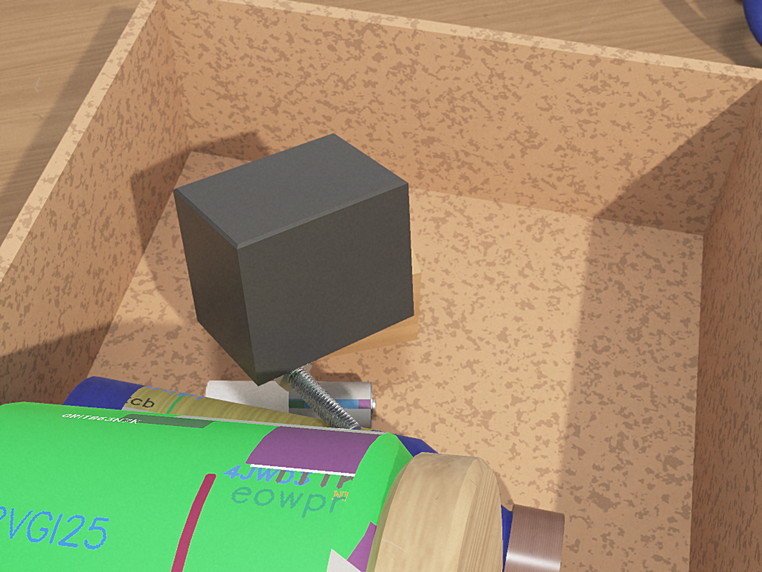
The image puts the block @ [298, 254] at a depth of 256 mm.
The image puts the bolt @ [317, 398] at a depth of 274 mm.
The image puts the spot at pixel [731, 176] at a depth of 345 mm.
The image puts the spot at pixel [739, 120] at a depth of 337 mm.
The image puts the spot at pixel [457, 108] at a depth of 359 mm.
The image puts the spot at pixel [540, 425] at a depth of 332 mm.
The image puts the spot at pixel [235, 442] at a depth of 199 mm.
